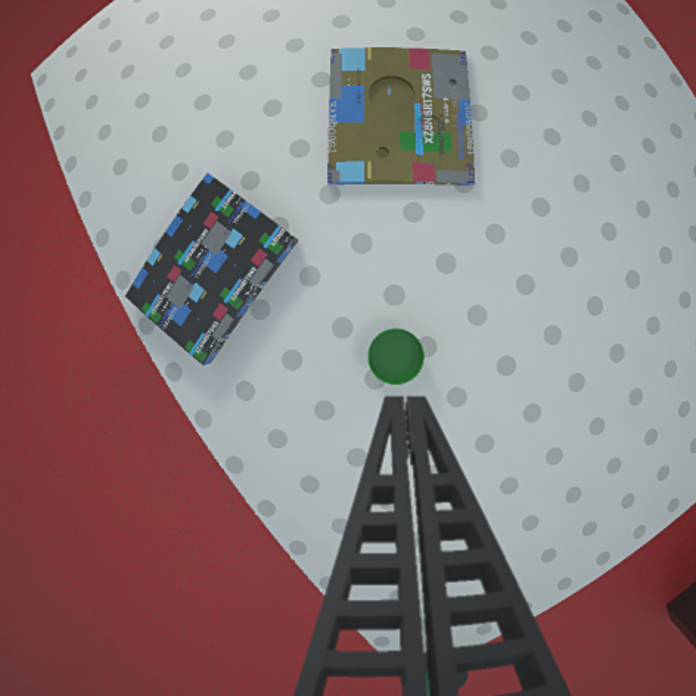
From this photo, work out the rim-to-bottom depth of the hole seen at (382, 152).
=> ~6mm
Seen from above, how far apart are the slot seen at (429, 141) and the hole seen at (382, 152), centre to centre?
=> ~47mm
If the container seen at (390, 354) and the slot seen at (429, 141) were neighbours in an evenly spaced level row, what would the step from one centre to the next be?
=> ~210mm
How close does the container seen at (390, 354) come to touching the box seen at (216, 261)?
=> ~114mm
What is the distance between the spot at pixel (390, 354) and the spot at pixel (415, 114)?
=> ~238mm
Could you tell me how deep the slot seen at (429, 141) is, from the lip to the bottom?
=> ~3mm
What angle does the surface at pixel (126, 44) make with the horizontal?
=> ~0°
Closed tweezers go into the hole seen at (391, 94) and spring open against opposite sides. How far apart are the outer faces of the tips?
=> ~46mm
